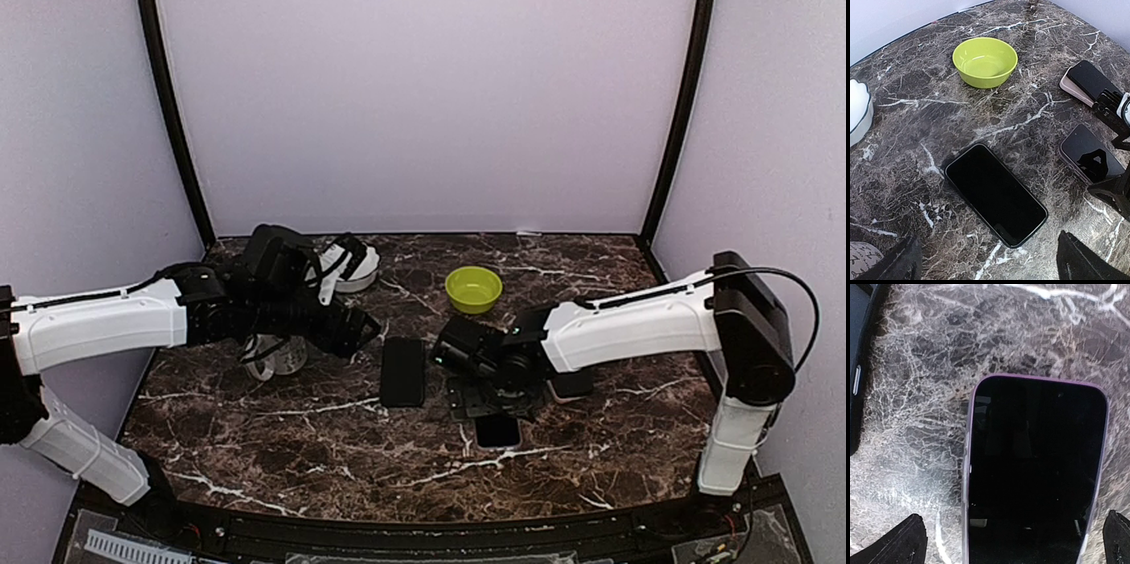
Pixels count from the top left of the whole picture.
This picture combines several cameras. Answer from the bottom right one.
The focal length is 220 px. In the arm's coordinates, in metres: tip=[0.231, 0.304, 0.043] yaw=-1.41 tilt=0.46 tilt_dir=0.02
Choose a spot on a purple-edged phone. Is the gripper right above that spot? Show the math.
Purple-edged phone: at (1034, 476)
Going straight down, the gripper lands at: (1013, 516)
Gap right in the picture ≈ 0.010 m
Gap up in the picture ≈ 0.024 m
Picture right, in the arm's axes = (cos(yaw), sin(yaw)) = (cos(-1.41), sin(-1.41)) = (0.160, -0.987)
Picture up, in the arm's axes = (-sin(yaw), cos(yaw)) = (0.987, 0.160)
Move = gap right × picture right + gap up × picture up = 0.010 × (0.160, -0.987) + 0.024 × (0.987, 0.160) = (0.025, -0.006) m
Target = tip + move = (0.231, 0.304) + (0.025, -0.006) = (0.256, 0.298) m
Length of the move = √(0.025² + (-0.006)²) = 0.026 m
Lined up (within 0.02 m)? 0.026 ≥ 0.02, so no
